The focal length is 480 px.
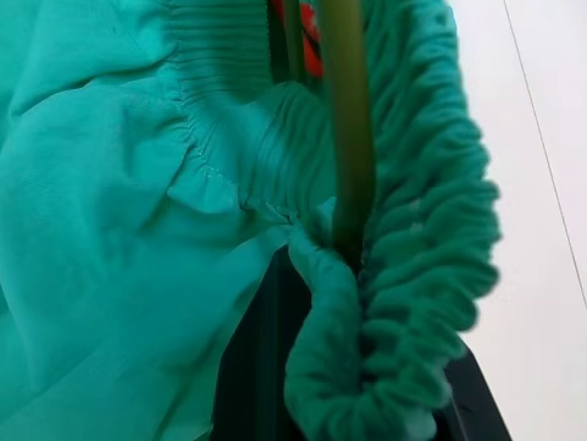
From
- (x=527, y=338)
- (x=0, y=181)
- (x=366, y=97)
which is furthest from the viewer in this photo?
(x=527, y=338)

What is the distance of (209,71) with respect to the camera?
4.51 inches

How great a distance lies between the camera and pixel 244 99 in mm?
115

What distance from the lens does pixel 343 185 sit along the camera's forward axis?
6.7 cm

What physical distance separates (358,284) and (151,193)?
0.189 feet

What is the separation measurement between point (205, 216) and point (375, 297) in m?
0.056

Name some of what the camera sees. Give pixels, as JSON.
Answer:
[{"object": "orange-red tag", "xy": [311, 42]}, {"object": "thin olive wire hanger", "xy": [338, 71]}]

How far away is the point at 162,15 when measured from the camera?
113mm

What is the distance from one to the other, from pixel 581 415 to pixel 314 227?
0.669ft

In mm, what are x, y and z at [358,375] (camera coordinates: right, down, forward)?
(8, 20, 63)

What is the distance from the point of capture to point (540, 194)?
0.700 feet

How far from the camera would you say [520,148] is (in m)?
0.209

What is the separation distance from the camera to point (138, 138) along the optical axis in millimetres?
106

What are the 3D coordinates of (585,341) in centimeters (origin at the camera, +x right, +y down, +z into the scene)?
(13.2, 5.5, 22.1)

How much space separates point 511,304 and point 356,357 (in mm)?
156

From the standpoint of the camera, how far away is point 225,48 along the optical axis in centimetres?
11.4

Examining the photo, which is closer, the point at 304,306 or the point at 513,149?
the point at 304,306

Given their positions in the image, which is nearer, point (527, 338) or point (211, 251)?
point (211, 251)
